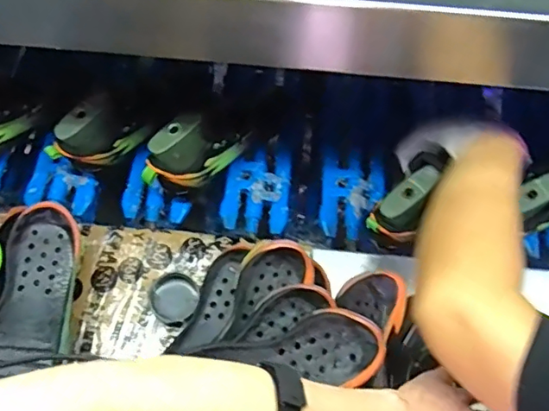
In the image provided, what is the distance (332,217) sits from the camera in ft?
2.464

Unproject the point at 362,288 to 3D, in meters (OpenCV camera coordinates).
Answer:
(0.104, 0.099, 0.635)

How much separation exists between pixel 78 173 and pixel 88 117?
13.4 centimetres

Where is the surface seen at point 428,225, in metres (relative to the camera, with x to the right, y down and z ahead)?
(0.142, 0.019, 0.492)

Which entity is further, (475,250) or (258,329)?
(258,329)

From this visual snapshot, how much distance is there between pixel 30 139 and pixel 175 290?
12.80 inches

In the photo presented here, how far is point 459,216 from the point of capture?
1.553ft

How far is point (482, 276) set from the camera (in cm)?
41.8

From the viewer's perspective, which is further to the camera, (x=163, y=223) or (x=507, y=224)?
(x=163, y=223)

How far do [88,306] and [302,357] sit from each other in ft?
0.974

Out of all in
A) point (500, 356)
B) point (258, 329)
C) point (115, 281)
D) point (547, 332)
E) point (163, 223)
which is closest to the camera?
point (500, 356)

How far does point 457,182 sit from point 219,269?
302 millimetres

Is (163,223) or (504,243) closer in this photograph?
(504,243)

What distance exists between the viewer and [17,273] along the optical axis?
0.607 metres

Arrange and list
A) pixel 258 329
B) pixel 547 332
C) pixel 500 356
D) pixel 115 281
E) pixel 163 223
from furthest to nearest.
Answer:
pixel 163 223 → pixel 115 281 → pixel 258 329 → pixel 547 332 → pixel 500 356

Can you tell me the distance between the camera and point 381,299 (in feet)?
2.117

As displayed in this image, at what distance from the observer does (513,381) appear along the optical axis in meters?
0.391

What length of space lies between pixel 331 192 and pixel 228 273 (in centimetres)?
20.1

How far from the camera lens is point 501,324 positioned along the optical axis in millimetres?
395

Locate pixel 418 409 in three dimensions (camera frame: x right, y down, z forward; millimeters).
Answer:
(112, 159, 417)

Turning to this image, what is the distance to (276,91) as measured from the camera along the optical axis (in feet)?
2.394

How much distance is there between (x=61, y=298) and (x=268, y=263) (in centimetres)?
24.4

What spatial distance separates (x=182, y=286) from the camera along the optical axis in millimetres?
673
